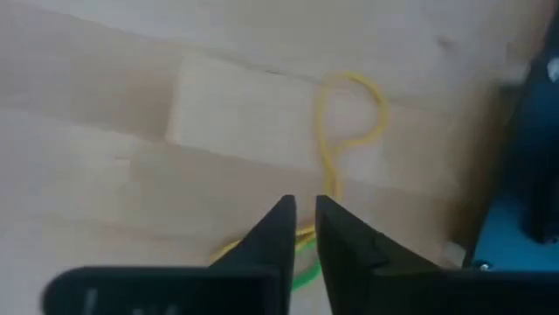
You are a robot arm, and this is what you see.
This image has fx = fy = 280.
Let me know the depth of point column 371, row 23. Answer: I'd estimate 142 mm.
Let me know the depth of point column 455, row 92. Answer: I'd estimate 155 mm.
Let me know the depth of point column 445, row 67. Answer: I'd estimate 152 mm.
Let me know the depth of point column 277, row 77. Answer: I'd estimate 141 mm.
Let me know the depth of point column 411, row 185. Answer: I'd estimate 161 mm.
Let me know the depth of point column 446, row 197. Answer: I'd estimate 165 mm.
